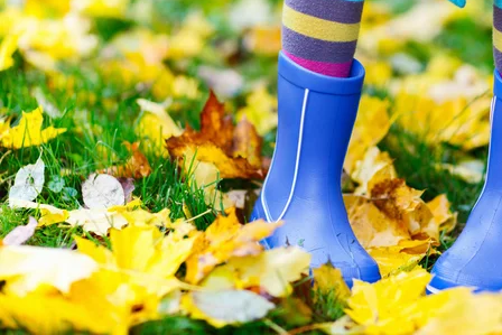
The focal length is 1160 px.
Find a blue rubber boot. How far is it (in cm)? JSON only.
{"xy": [315, 169], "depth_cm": 114.4}
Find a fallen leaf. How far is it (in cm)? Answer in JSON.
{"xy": [262, 271], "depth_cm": 103.2}
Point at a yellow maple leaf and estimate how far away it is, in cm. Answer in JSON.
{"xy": [142, 256], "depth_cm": 102.5}
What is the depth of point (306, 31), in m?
1.119
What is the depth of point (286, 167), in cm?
115.9
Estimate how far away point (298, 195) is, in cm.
114.5
